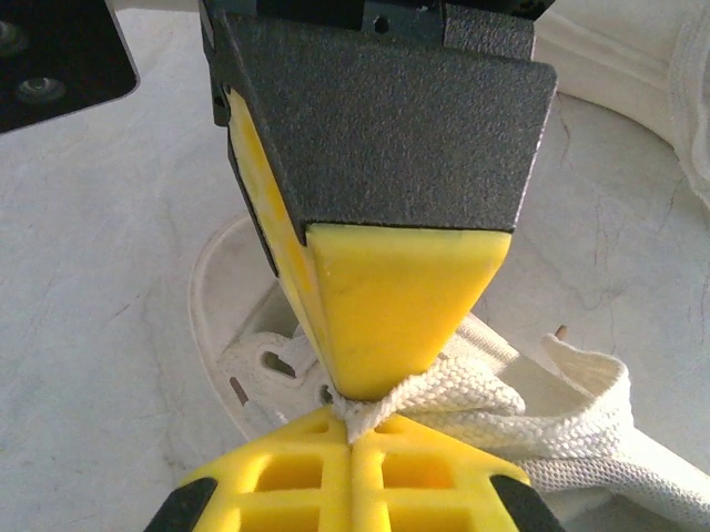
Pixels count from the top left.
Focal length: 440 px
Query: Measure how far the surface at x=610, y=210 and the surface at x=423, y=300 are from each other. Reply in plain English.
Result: Best guess: 17.3 cm.
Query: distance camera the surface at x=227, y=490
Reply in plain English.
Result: It's roughly 6.1 cm from the lens.
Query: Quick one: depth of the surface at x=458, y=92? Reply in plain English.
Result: Estimated at 7.0 cm.
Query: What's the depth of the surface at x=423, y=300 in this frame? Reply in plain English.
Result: It's roughly 7.2 cm from the lens.
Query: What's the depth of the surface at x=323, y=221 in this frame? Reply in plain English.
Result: It's roughly 6.4 cm from the lens.
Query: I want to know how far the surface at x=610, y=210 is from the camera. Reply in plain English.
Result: Close to 20.1 cm.
